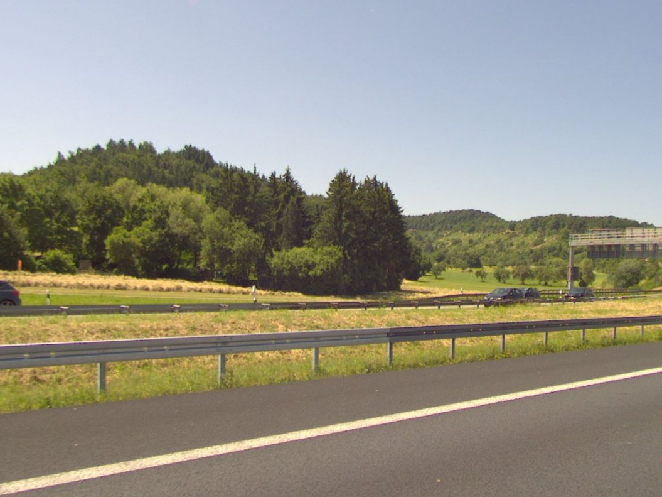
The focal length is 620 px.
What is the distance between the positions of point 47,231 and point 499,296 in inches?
2167

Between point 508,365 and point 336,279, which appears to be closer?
point 508,365

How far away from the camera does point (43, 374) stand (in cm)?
1096

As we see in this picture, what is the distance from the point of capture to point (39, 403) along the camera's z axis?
8107mm

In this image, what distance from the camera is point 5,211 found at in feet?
236

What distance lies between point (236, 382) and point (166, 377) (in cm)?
151

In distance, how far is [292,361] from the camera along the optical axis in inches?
532

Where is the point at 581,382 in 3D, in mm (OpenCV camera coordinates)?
(4142, 2126, 10183)

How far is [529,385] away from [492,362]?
9.91 feet

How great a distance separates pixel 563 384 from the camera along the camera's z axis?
9906 millimetres

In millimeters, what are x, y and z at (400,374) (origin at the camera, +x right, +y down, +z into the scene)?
(1210, 2138, 10841)

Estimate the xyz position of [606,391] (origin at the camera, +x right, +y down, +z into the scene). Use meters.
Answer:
(4.13, 2.07, 9.25)

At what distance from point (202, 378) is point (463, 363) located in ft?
18.1

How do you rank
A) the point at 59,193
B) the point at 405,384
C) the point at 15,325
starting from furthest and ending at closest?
the point at 59,193 > the point at 15,325 > the point at 405,384

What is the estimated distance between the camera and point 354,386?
383 inches

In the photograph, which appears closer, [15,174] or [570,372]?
[570,372]

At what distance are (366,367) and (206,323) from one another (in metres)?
4.82

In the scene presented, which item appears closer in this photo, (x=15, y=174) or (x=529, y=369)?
(x=529, y=369)

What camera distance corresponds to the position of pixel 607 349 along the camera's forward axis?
16.4m

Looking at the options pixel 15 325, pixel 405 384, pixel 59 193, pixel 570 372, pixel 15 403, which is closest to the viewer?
pixel 15 403

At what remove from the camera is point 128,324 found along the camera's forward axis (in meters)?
13.5

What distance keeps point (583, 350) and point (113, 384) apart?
11435mm

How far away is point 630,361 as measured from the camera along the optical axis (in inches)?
523
